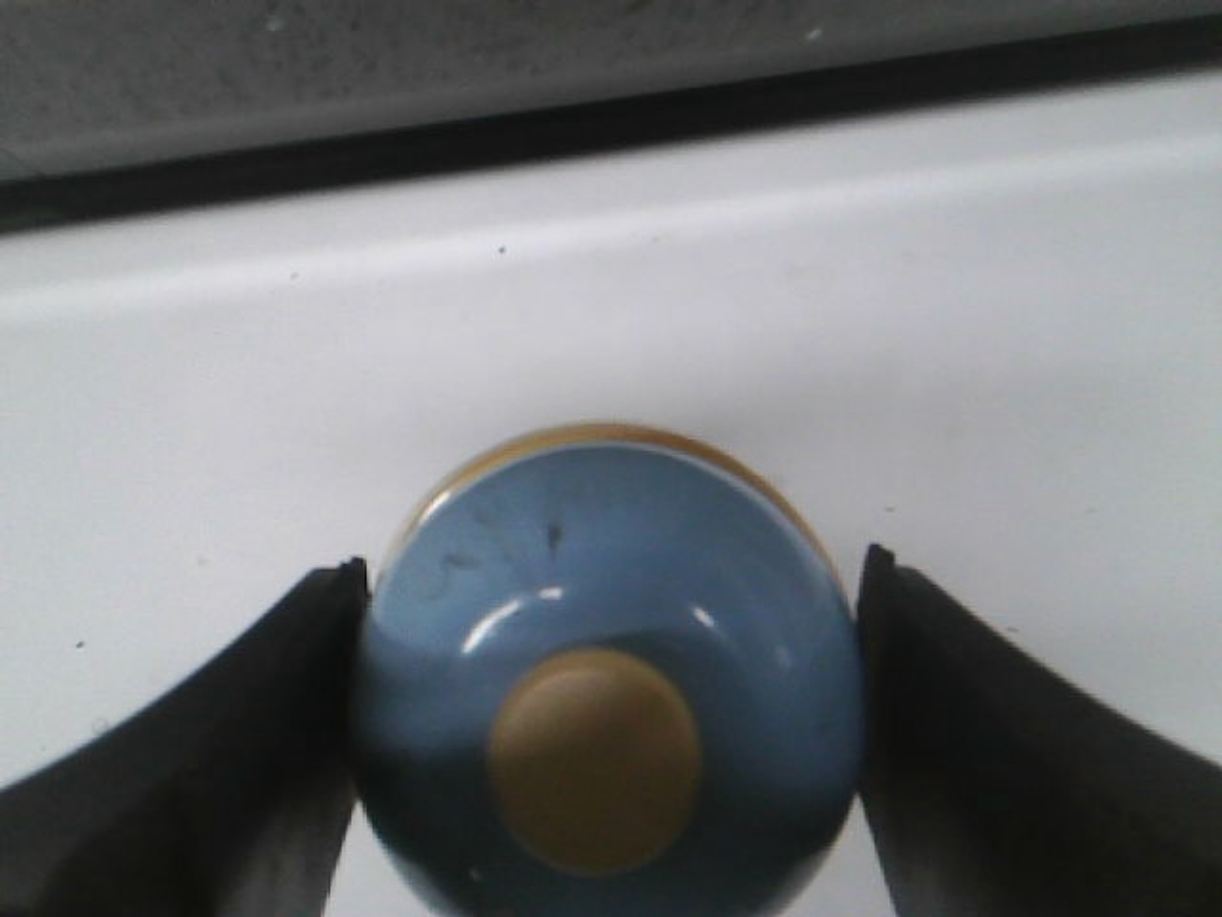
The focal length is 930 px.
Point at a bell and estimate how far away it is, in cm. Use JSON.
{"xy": [573, 575], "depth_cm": 9.0}
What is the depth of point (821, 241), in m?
0.227
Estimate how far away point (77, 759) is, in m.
0.074
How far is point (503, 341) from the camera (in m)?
0.224
